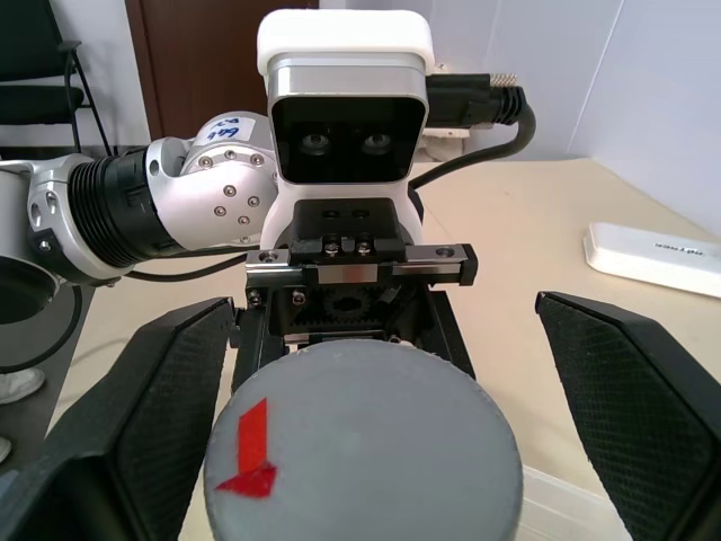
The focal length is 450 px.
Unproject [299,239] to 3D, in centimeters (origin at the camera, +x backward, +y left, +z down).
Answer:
(-13.9, 1.8, -0.9)

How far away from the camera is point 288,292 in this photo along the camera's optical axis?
5.67 inches

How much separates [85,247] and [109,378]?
0.19m

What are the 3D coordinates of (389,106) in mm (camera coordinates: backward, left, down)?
(-113, -8, -41)

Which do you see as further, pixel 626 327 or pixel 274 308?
pixel 274 308

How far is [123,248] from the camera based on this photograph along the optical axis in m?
0.23

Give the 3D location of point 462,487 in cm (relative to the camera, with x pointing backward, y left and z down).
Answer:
(-6.5, -1.5, 3.2)

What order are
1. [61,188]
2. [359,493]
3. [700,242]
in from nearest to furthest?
1. [359,493]
2. [61,188]
3. [700,242]

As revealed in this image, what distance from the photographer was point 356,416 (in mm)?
68

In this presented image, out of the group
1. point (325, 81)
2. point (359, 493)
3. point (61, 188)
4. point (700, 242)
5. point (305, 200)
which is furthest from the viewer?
point (700, 242)

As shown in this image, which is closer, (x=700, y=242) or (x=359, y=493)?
(x=359, y=493)

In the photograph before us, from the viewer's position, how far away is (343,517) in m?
0.06

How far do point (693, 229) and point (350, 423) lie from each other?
752mm

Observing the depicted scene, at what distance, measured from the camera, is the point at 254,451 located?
0.07 m

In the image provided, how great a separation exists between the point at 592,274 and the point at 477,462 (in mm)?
519

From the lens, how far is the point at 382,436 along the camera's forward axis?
0.07 meters

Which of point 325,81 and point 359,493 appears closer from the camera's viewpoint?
point 359,493

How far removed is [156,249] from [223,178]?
0.201 feet

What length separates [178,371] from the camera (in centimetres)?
7.0

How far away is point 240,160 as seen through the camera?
0.21 meters

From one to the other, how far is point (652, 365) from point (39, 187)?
0.25 metres

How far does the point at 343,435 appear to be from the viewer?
0.07 meters

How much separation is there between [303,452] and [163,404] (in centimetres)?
2.2
